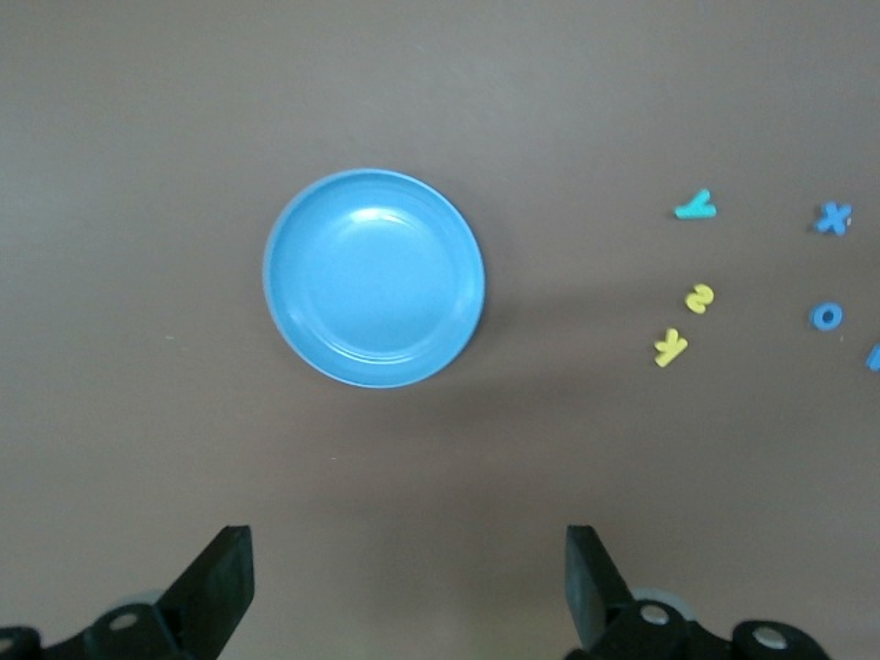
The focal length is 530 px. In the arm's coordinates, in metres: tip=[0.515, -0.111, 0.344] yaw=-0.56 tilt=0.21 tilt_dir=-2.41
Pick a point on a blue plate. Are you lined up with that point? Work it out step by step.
Blue plate: pixel (374, 281)
Spot straight below the gripper: (453, 299)
Gap right in the picture ≈ -0.073 m
Gap up in the picture ≈ 0.017 m
Picture right, in the arm's axes = (cos(yaw), sin(yaw)) = (cos(-0.56), sin(-0.56)) = (0.847, -0.531)
Picture up, in the arm's axes = (-sin(yaw), cos(yaw)) = (0.531, 0.847)
Move = gap right × picture right + gap up × picture up = -0.073 × (0.847, -0.531) + 0.017 × (0.531, 0.847) = (-0.053, 0.053) m
Goal = tip + move = (0.515, -0.111) + (-0.053, 0.053) = (0.462, -0.058) m
Length of the move = √((-0.053)² + 0.053²) = 0.075 m
Lined up (within 0.02 m)? 0.075 ≥ 0.02, so no
